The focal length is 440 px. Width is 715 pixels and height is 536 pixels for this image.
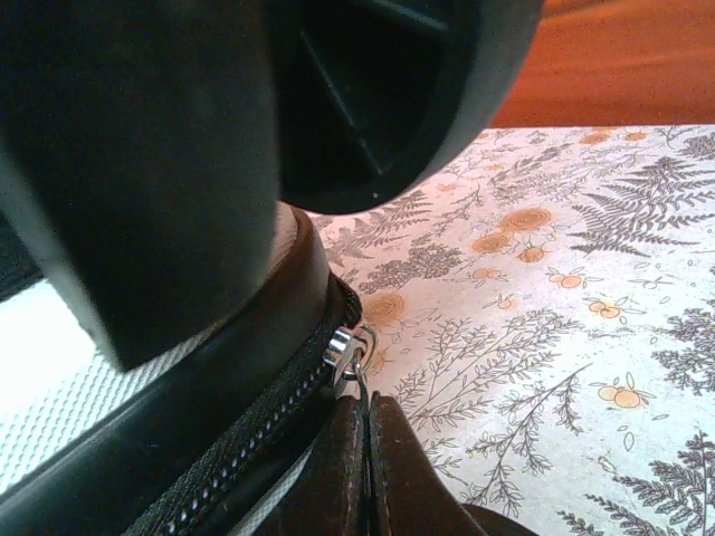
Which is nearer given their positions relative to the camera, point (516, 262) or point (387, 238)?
point (516, 262)

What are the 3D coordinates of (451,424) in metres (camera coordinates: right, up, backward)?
(0.045, -0.076, -0.208)

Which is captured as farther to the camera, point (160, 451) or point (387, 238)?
point (387, 238)

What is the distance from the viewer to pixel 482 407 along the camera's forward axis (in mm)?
211

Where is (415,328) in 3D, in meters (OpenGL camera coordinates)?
(0.037, -0.040, -0.281)

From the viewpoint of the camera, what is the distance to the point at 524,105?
59.0 cm

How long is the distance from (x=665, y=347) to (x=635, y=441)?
0.057m

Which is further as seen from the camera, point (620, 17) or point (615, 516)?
point (620, 17)

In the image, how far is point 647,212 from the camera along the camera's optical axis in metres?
0.304

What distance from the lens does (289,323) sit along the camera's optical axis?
0.312 ft

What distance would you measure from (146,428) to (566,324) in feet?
0.731

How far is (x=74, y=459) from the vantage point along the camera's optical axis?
0.234 feet

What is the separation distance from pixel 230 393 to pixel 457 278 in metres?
0.249

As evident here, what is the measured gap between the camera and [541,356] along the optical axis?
8.89 inches

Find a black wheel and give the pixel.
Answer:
(381, 101)

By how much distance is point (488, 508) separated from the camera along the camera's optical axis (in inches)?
6.65

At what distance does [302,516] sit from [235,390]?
4.0 centimetres

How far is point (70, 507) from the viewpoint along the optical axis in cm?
7.1
